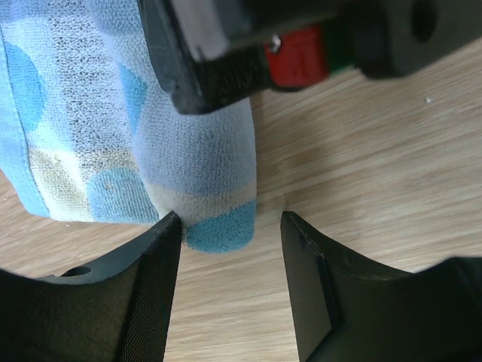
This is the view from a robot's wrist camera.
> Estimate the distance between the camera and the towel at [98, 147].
5.9 in
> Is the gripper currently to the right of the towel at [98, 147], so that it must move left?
yep
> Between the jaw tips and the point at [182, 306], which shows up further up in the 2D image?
the jaw tips
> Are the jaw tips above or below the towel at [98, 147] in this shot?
below
